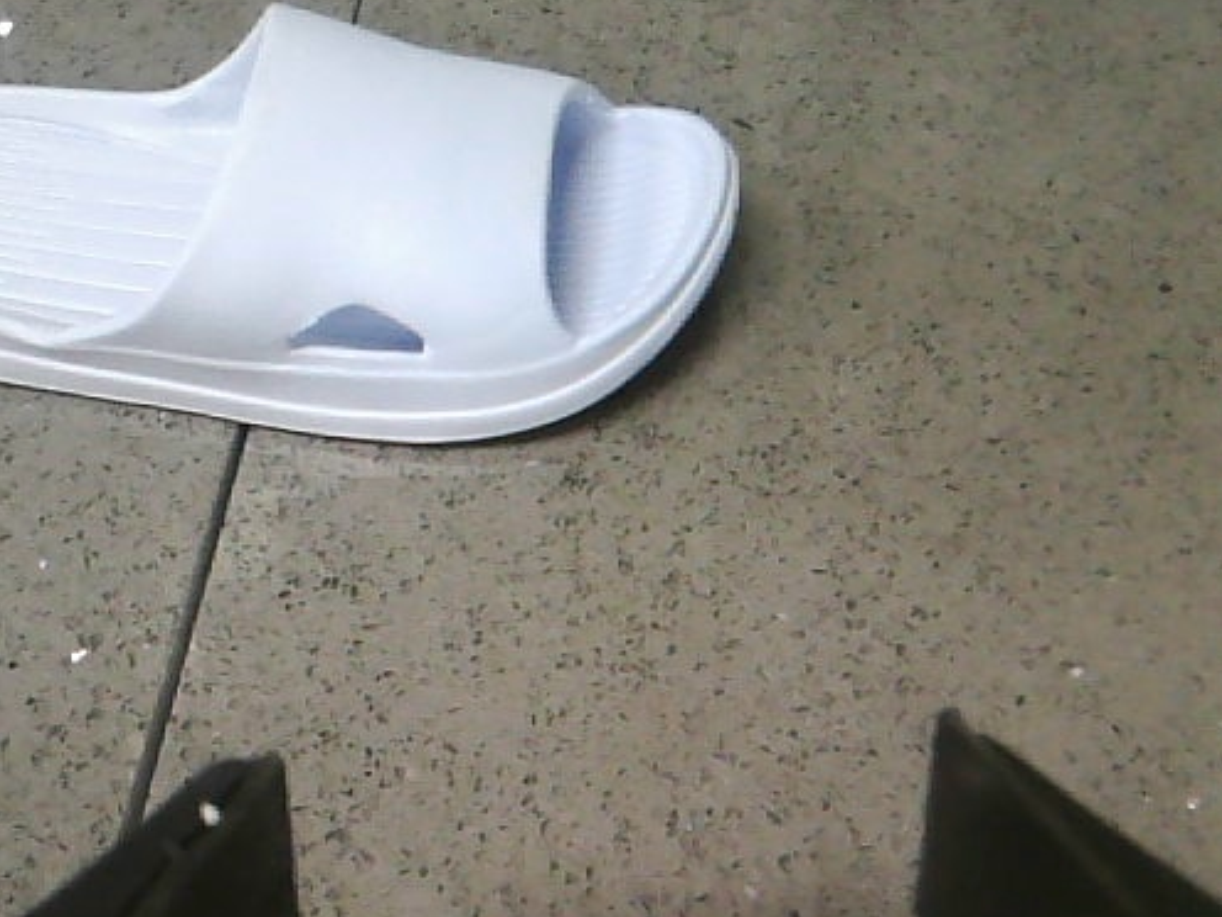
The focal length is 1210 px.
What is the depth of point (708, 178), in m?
0.30
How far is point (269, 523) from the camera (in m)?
0.29
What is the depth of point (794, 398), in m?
0.31
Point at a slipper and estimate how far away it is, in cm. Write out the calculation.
Location: (358, 232)
Endpoints: (234, 417), (302, 11)
Apparent size = sqrt((302 - 234)**2 + (417 - 11)**2) = 412 px
Physical size ~ 10.0 cm
Distance from the camera = focal length * physical size / apparent size = 1210 * 10.0 / 412 = 29.4 cm
